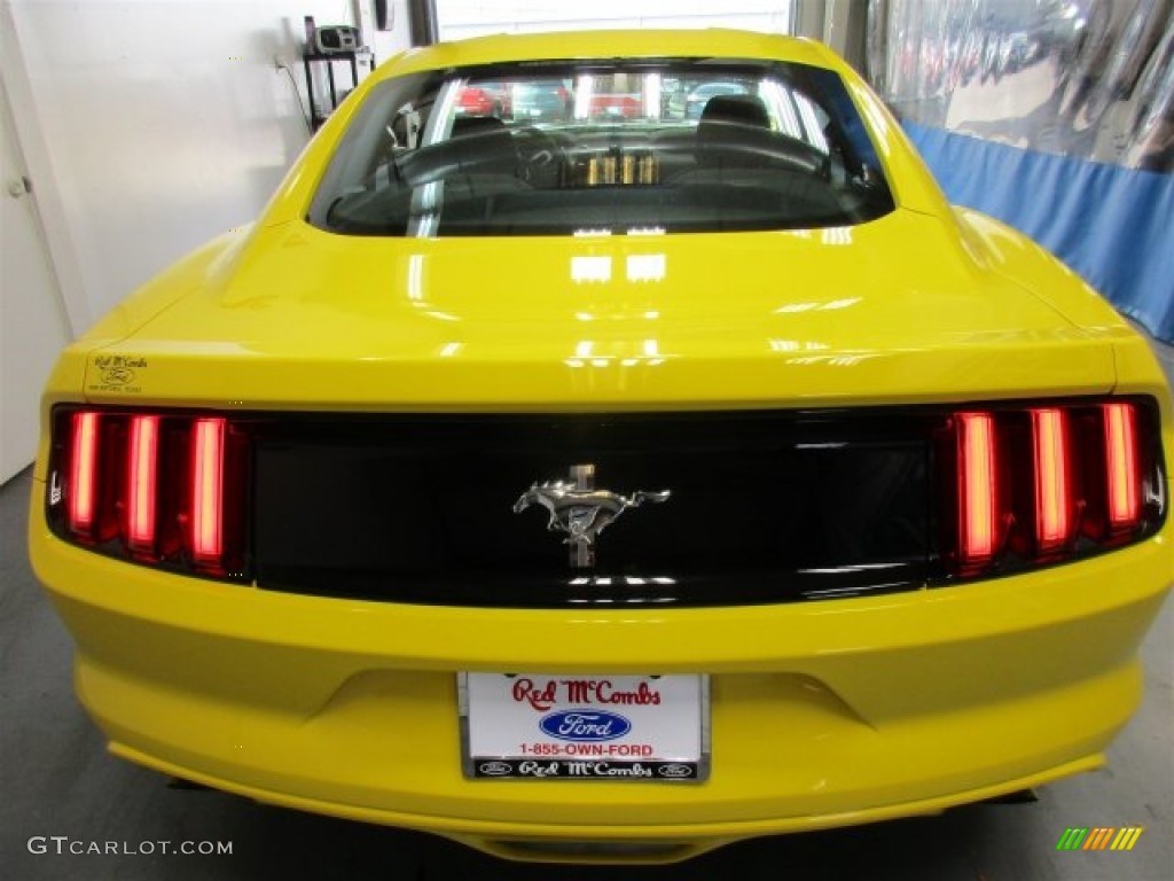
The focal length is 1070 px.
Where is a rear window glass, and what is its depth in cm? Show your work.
Position in the image: (604, 153)
Opposite edges: (333, 157), (873, 148)
Apparent size = √((873 − 333)² + (157 − 148)²) = 540 px
Physical size ≈ 119.0 cm
Depth = focal length × physical size / apparent size = 1070 × 119.0 / 540 = 235.8 cm
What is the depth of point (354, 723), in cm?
152.5
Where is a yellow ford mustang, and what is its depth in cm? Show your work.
Position in the image: (605, 468)
Opposite edges: (39, 476), (1165, 468)
Apparent size = √((1165 − 39)² + (476 − 468)²) = 1126 px
Physical size ≈ 157.6 cm
Depth = focal length × physical size / apparent size = 1070 × 157.6 / 1126 = 149.8 cm
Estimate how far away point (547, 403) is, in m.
1.392
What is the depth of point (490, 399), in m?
1.394
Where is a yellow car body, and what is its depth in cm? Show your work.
Position in the image: (613, 352)
Opposite edges: (38, 508), (1164, 508)
Apparent size = 1164 − 38 = 1126 px
Physical size ≈ 158.4 cm
Depth = focal length × physical size / apparent size = 1070 × 158.4 / 1126 = 150.5 cm
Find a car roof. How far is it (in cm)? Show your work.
Position in the image: (608, 49)
Opposite edges: (380, 67), (823, 46)
Apparent size = √((823 − 380)² + (67 − 46)²) = 443 px
Physical size ≈ 106.8 cm
Depth = focal length × physical size / apparent size = 1070 × 106.8 / 443 = 258.0 cm
